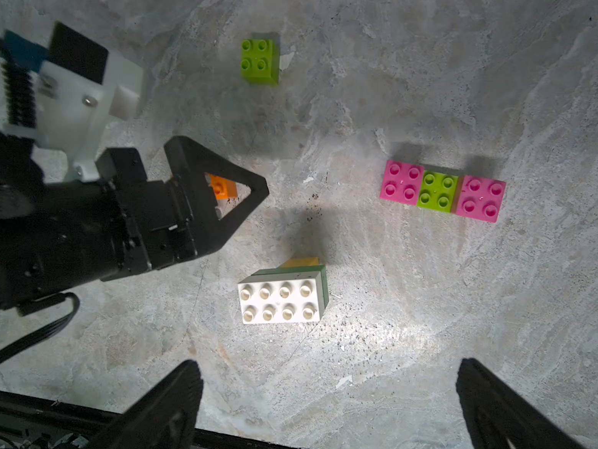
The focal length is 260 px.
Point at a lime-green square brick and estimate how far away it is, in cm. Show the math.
Pixel: (261, 53)
Endpoints: (241, 61), (279, 62)
Size in the image = √((279 - 241)² + (62 - 61)²) = 38 px
Real size ≈ 3.5 cm
Distance = focal length · real size / size in the image = 260 · 3.5 / 38 = 23.9 cm
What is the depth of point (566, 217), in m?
0.23
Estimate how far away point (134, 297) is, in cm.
30.9
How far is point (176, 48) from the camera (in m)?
0.28
